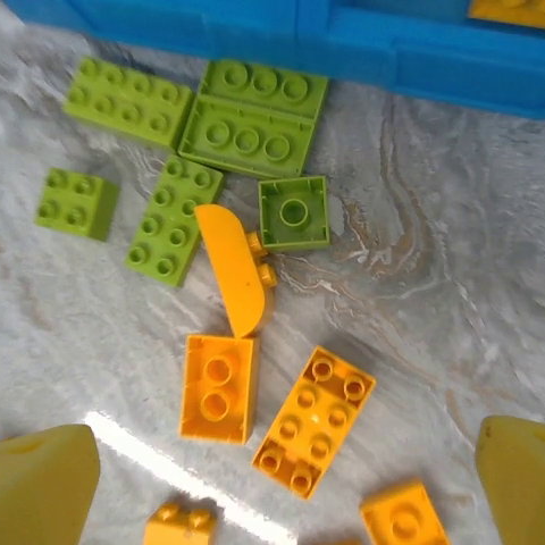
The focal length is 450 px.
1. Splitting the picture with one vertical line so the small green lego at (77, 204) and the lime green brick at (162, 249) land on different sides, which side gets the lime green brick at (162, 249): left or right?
right
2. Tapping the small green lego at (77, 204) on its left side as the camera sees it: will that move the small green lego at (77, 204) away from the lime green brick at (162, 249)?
no
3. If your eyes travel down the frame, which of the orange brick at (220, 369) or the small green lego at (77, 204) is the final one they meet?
the orange brick
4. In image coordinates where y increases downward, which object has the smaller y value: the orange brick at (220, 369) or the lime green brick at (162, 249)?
the lime green brick
